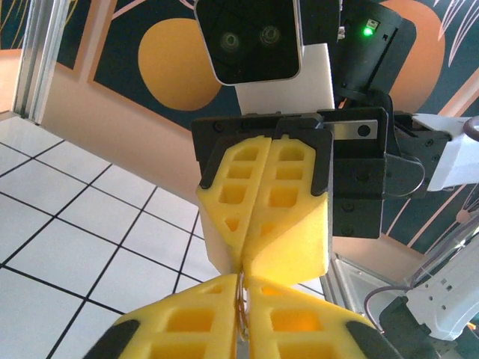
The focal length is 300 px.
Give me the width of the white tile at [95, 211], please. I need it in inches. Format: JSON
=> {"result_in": 3.6}
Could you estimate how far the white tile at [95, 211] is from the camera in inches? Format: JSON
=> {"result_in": 18.7}
